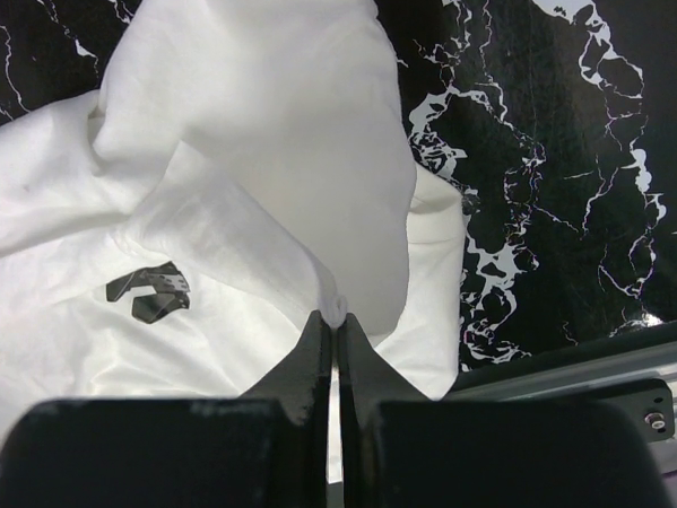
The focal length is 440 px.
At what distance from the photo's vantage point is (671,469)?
0.388 metres

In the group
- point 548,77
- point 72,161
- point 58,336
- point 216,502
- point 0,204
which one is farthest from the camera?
point 58,336

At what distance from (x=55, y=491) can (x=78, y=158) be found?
0.910 ft

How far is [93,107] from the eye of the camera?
258mm

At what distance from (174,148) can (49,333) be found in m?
0.224

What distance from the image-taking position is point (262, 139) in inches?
9.32

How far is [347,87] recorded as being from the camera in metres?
0.226

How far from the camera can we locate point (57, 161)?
267mm

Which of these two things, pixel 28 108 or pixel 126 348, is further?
pixel 126 348

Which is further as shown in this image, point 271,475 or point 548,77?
point 548,77

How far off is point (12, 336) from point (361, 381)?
40.4cm

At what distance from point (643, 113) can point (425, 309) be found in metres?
0.175

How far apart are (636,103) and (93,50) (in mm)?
301

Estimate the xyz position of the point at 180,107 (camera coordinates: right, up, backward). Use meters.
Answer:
(-0.087, 0.080, -0.245)

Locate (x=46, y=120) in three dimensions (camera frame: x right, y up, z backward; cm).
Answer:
(-17.0, 7.8, -25.8)

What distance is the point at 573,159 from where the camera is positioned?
25.7 cm

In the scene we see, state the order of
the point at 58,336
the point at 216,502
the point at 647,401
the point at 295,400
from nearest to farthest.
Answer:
1. the point at 216,502
2. the point at 295,400
3. the point at 647,401
4. the point at 58,336

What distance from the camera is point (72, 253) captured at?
0.985 ft

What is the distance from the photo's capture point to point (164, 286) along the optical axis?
33.1 cm

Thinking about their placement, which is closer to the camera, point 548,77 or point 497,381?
point 548,77

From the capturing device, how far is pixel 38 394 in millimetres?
416

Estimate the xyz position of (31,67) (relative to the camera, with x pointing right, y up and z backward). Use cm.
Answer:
(-17.8, 10.8, -25.7)

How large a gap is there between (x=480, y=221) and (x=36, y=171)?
28.0 centimetres
